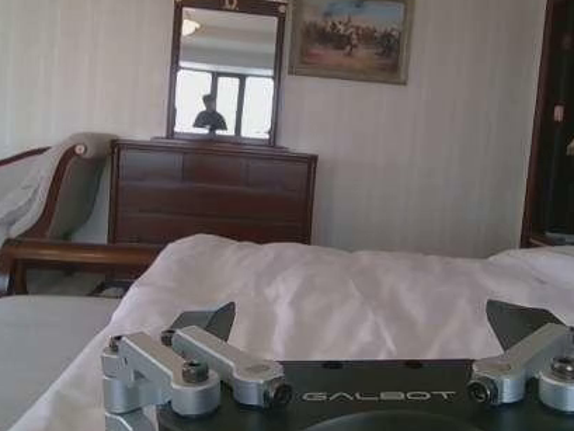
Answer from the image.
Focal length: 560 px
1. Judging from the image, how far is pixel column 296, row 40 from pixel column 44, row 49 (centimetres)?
158 cm.
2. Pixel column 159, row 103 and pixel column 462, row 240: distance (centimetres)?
226 cm.
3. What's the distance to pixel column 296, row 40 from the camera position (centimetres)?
359 cm.
